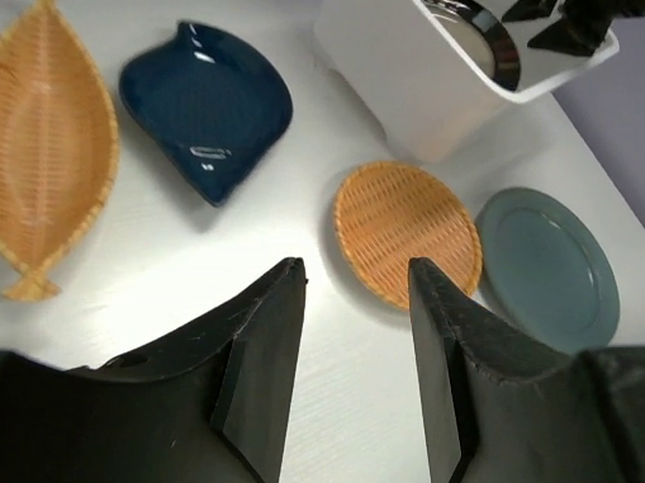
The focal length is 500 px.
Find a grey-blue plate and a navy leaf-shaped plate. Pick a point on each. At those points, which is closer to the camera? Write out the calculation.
Grey-blue plate: at (549, 271), depth ≈ 61.0 cm
Navy leaf-shaped plate: at (205, 94), depth ≈ 47.9 cm
Comparison: 47.9 < 61.0
Closer to the camera: navy leaf-shaped plate
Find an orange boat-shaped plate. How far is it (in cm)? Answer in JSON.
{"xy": [42, 135], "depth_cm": 39.8}
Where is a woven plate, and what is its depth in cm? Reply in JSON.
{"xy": [397, 214], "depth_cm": 53.4}
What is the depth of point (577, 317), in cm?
59.1
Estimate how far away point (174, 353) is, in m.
0.077
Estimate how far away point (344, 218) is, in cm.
48.7
